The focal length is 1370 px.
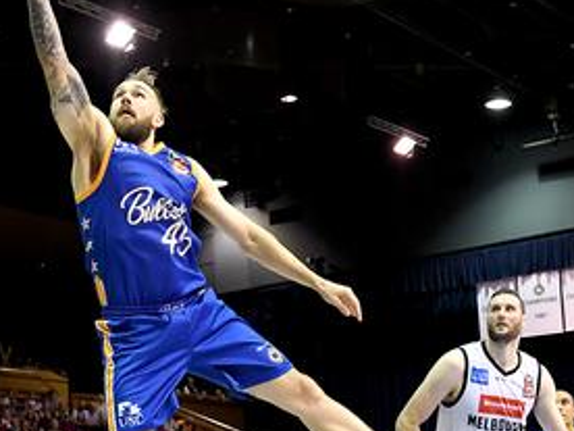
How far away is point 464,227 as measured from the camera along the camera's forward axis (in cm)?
2923

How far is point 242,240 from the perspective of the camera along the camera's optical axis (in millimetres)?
6603

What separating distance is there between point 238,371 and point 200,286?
417 mm

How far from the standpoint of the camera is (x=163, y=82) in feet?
72.4

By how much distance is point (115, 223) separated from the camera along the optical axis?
6.03m

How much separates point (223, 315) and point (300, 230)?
25.2 meters

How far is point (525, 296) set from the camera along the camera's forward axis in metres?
27.6

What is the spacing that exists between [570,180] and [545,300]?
2.55 metres

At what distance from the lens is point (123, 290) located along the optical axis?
605cm

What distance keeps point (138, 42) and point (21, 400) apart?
9.35 meters

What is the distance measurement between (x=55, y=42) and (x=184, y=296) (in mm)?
1280

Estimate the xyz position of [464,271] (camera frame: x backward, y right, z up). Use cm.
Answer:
(-2896, 367, -116)

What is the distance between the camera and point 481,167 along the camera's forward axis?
29.3 m

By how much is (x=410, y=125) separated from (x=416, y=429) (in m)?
21.4

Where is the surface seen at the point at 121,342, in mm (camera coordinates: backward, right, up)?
(-6023, -728, -559)

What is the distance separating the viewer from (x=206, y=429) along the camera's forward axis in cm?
3067

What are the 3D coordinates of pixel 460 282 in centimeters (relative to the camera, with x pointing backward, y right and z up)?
(-2902, 359, -138)

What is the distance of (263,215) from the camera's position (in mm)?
31883
